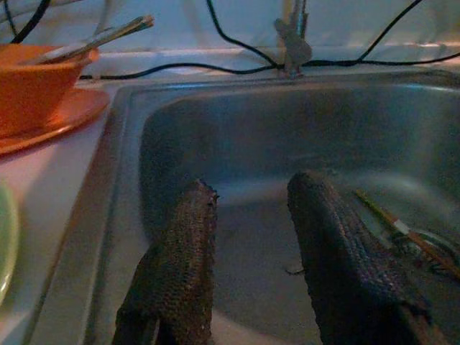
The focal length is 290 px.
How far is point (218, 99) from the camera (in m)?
0.40
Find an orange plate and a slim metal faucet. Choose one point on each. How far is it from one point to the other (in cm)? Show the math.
Orange plate: pixel (82, 106), depth ≈ 29.4 cm
Slim metal faucet: pixel (291, 32), depth ≈ 39.6 cm
Offset in the image plane ≈ 26.4 cm
Depth offset = 39.6 - 29.4 = 10.2 cm
Distance = √(offset in the image plane² + depth offset²) = √(26.4² + 10.2²) = 28.3 cm
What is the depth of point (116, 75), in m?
0.44
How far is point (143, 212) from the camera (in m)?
0.18
